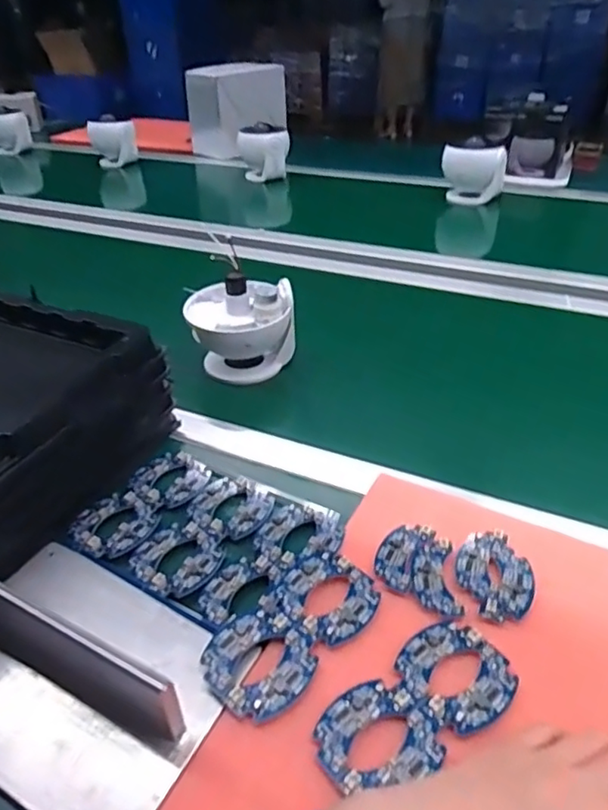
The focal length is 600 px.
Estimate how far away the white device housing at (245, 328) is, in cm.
68.3
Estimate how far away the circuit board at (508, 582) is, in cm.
42.8
